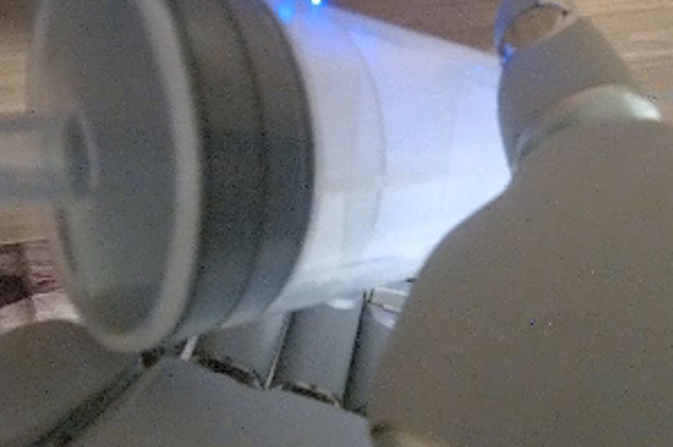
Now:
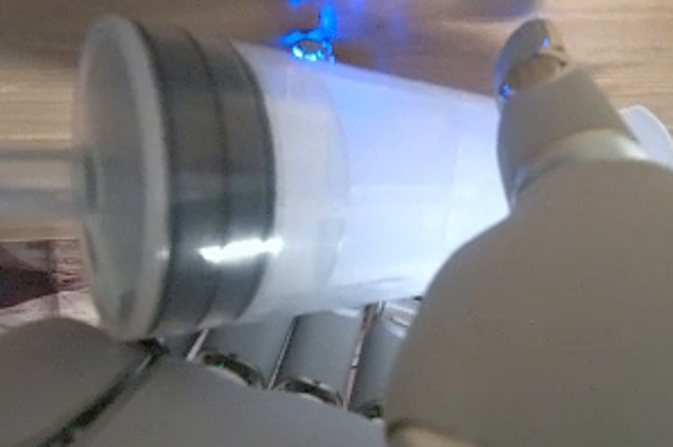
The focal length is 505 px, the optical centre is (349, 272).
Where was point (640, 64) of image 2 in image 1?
out of view
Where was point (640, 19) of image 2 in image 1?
out of view
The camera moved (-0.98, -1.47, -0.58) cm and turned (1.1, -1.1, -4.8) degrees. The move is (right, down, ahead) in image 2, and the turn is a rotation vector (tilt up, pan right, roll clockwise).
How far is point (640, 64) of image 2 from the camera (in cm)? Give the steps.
Match in image 1: out of view, so can't triangulate
Depth by eye ≈ 17.2 cm
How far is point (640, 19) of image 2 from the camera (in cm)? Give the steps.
Match in image 1: out of view, so can't triangulate
Depth by eye ≈ 14.0 cm
